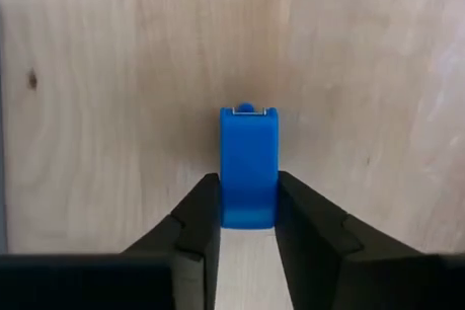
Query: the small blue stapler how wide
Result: About 1.7 cm, judging by the image.
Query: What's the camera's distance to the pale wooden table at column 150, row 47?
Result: Maybe 10.3 cm.
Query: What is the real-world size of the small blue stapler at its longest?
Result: Roughly 3.9 cm at its longest.
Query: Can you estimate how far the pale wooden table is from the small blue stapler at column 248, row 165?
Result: Estimated: 4.8 cm.
